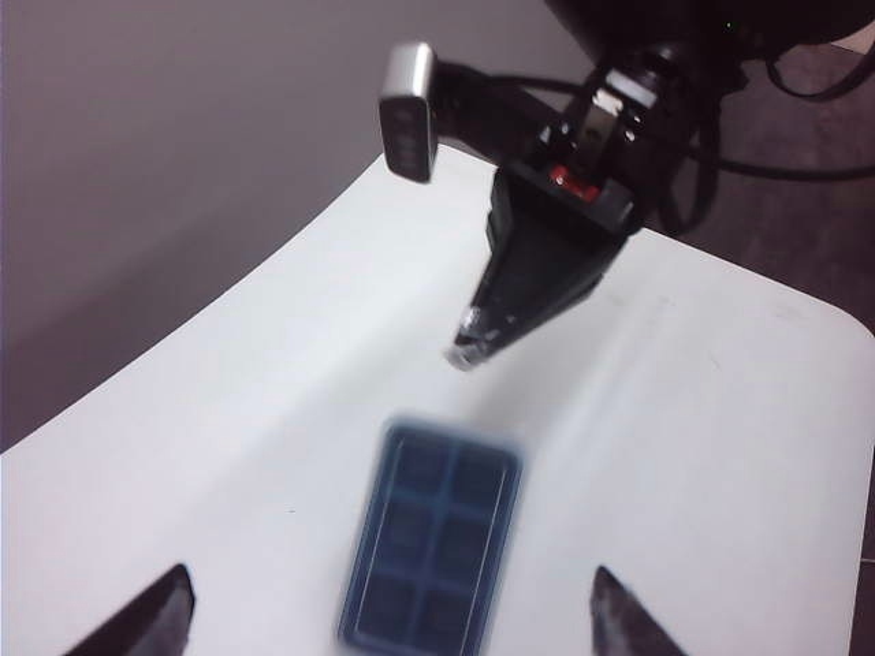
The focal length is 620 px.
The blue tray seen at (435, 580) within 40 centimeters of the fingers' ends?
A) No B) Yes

B

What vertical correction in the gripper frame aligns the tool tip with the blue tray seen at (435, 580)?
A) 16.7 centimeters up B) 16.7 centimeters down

B

